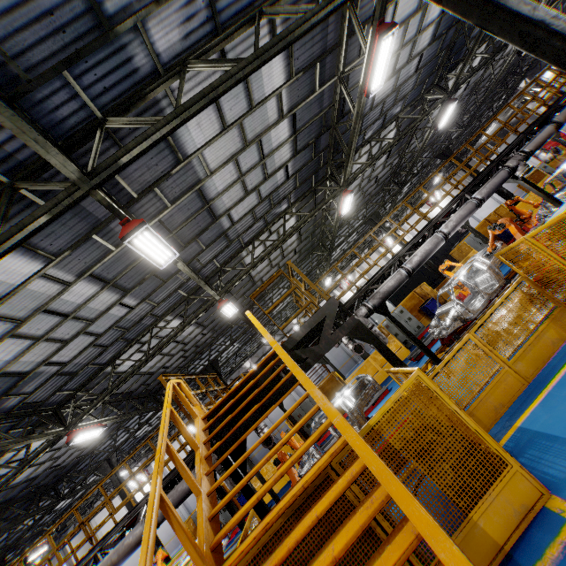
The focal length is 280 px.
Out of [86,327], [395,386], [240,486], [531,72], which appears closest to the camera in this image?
[240,486]

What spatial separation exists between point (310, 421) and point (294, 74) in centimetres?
1716

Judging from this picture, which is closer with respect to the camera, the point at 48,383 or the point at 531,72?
the point at 48,383

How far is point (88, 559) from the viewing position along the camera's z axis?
8.66 meters

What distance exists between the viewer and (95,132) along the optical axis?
5.16 metres

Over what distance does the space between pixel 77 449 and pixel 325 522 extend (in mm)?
18061

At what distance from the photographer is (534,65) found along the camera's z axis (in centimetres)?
2403

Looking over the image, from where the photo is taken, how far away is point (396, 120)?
46.0ft

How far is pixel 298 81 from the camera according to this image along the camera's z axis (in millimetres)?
8000

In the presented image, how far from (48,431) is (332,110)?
15.3 meters

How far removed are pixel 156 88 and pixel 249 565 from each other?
797 cm

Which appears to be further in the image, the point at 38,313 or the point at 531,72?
the point at 531,72

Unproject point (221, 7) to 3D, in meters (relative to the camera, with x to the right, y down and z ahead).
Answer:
(-1.15, -5.18, 5.32)

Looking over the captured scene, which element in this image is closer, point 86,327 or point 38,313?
point 38,313

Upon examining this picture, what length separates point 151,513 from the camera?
2943 millimetres

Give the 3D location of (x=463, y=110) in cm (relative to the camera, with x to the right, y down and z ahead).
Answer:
(1392, -1331, 2178)

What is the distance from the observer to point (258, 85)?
23.4ft

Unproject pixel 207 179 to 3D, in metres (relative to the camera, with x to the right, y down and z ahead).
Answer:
(-2.16, -2.97, 8.09)

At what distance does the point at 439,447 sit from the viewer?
4461mm

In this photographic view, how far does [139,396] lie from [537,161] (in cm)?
4780

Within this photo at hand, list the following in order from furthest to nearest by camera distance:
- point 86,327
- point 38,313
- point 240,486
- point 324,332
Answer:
point 86,327 > point 38,313 > point 324,332 > point 240,486

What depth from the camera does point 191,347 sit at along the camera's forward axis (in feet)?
56.3

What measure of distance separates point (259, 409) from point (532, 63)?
33.4 meters
